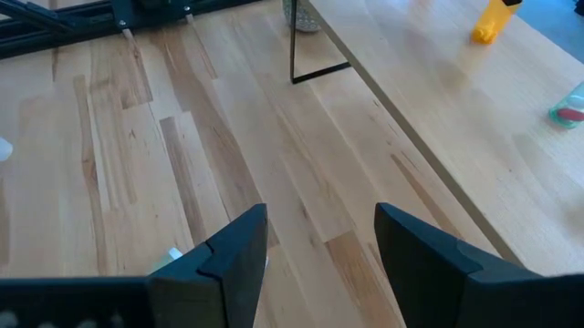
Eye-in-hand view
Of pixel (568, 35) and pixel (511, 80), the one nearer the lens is pixel (511, 80).
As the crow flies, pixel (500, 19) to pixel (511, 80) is 0.060 metres.
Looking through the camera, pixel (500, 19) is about 0.268 metres away.
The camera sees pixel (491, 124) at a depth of 0.233 metres.
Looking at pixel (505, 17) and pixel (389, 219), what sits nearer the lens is pixel (389, 219).
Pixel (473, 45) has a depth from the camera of 0.283 metres.
